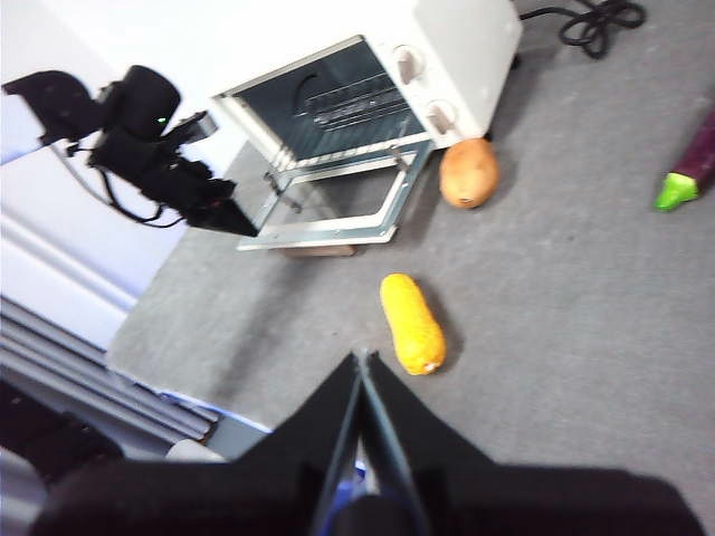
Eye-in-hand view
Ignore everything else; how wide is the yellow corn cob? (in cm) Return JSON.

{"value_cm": 4.2}

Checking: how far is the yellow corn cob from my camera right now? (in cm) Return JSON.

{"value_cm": 46.2}

